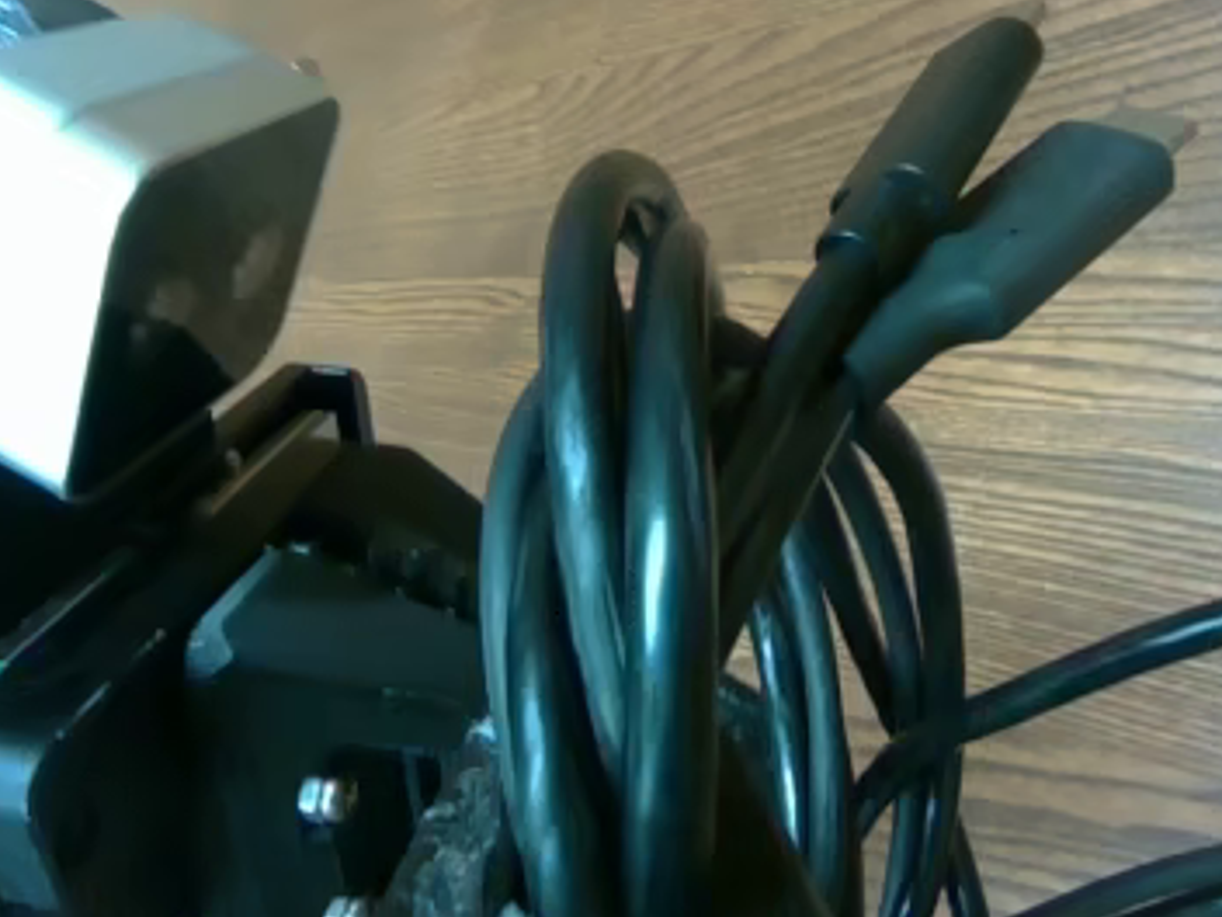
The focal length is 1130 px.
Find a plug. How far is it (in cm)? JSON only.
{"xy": [1084, 182], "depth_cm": 10.1}
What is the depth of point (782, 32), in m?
0.538
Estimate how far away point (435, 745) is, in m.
0.128
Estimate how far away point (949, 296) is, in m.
0.094
